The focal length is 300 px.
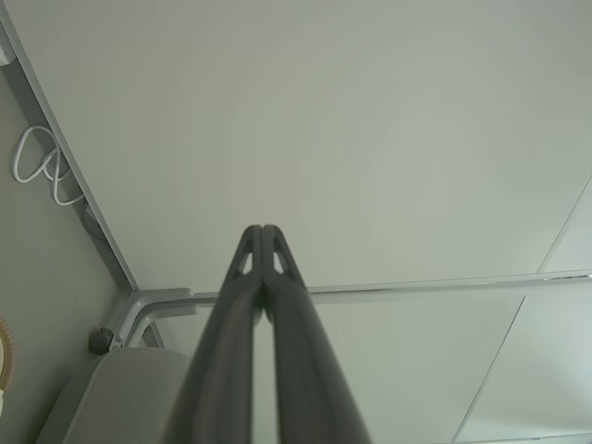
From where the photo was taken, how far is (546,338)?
1.012 meters

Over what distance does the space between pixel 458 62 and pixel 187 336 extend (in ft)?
3.561

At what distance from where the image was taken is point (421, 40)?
54.8 cm

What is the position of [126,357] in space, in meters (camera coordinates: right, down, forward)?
(-0.372, 0.301, 0.636)

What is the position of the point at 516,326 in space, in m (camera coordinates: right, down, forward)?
(0.676, 0.321, 0.967)

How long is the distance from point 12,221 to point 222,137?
0.454 meters

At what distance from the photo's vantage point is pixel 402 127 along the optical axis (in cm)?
64.2

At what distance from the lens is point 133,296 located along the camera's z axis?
87.5 centimetres

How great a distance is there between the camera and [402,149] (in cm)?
67.2

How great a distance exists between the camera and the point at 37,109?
615 mm

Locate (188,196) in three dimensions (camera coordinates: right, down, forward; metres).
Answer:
(-0.257, -0.062, 0.701)

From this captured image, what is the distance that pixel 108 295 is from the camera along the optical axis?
2.765 feet

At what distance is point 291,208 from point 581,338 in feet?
3.509

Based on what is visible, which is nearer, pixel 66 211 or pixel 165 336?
pixel 66 211

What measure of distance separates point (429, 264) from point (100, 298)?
937 millimetres

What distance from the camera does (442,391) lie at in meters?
1.251

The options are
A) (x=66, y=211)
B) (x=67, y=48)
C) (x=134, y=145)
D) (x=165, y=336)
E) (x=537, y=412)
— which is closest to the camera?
(x=67, y=48)

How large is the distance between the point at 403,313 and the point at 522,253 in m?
0.368

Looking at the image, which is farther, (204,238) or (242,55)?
(204,238)

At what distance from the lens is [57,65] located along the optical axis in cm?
51.1

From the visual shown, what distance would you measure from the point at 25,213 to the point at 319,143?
0.641m

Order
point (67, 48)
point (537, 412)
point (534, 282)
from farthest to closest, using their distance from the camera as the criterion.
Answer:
point (537, 412) → point (534, 282) → point (67, 48)

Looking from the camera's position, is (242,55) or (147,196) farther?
(147,196)
